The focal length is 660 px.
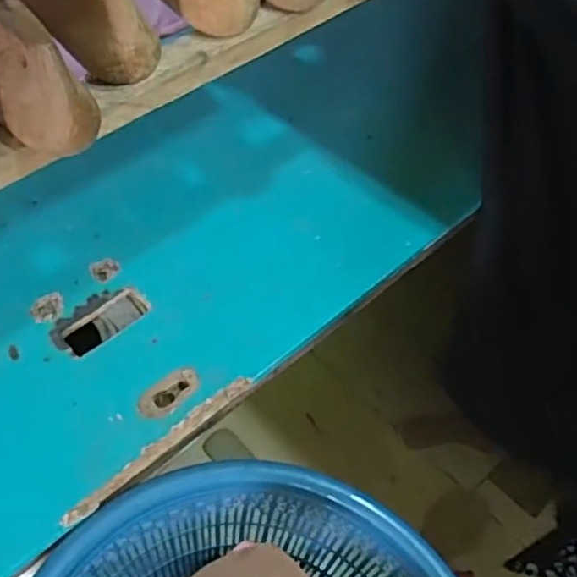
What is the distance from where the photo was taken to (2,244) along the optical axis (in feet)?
2.152

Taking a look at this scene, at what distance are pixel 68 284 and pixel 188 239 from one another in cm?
12.9

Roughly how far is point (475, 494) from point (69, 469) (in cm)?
84.1

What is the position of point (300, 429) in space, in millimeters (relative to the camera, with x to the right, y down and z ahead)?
(20, 259, 1212)

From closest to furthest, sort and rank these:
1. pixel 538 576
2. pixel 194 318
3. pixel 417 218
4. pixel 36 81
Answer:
pixel 36 81 < pixel 194 318 < pixel 417 218 < pixel 538 576

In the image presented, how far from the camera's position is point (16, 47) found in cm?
36.4

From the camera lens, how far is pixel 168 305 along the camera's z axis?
0.639 m

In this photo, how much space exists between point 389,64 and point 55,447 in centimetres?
57.2

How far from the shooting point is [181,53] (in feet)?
1.536

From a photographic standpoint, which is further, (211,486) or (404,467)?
(404,467)

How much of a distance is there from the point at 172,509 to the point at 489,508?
763 mm

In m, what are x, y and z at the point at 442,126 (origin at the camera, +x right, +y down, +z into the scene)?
(0.167, -0.177, 0.738)

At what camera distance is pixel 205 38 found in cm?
47.9

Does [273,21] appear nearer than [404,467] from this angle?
Yes

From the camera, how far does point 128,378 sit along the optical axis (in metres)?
0.590

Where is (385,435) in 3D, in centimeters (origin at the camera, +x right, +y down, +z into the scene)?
(17.1, 26.3, 119.5)

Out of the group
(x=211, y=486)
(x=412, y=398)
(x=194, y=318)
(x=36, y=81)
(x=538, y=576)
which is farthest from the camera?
(x=412, y=398)

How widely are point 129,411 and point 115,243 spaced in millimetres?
187

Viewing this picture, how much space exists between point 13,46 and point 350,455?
97.5 cm

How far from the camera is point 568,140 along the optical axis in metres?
0.688

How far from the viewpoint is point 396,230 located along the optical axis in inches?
27.84

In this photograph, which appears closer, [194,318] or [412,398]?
[194,318]

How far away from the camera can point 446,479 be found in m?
1.184
